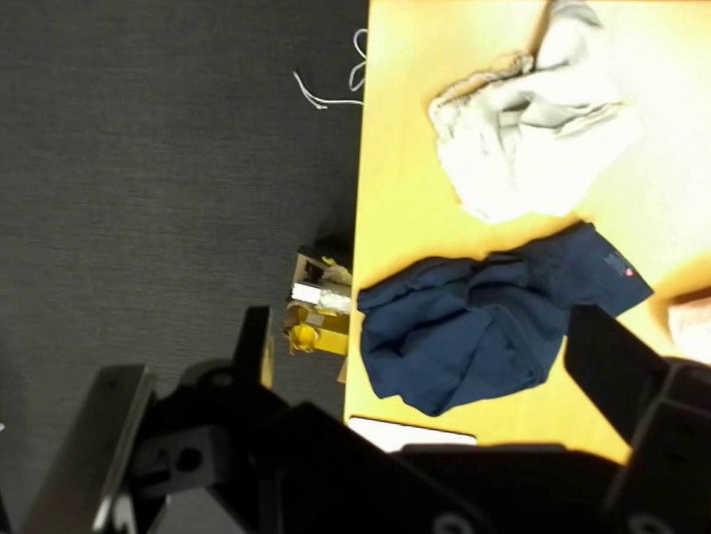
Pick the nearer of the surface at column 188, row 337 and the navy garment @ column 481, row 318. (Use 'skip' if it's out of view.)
The navy garment @ column 481, row 318.

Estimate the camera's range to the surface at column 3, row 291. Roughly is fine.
Looks like 1.8 meters.

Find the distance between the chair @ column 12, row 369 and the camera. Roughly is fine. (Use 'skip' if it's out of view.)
skip

